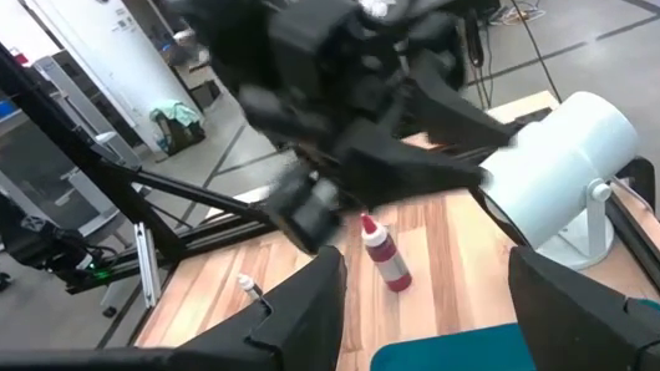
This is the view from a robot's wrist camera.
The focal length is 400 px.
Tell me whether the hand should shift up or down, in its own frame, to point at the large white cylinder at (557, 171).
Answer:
down
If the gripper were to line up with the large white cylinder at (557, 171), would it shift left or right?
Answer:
right
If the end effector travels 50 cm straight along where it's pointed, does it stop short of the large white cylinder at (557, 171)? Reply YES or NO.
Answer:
NO
